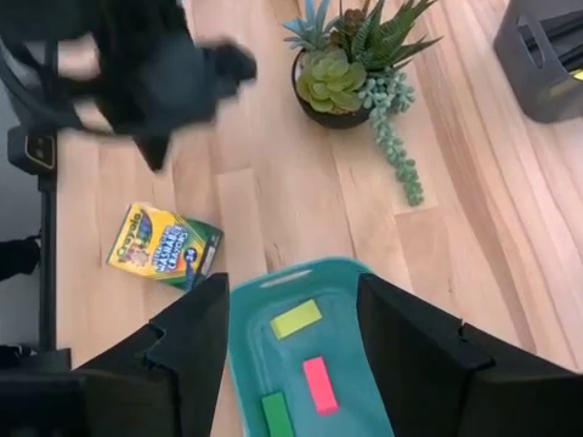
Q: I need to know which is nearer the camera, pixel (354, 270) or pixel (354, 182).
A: It's pixel (354, 270).
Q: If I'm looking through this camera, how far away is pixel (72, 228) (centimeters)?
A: 44.0 centimetres.
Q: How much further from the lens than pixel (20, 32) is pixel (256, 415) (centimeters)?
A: Looks like 18.5 centimetres.
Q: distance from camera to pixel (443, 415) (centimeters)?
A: 6.9 centimetres.
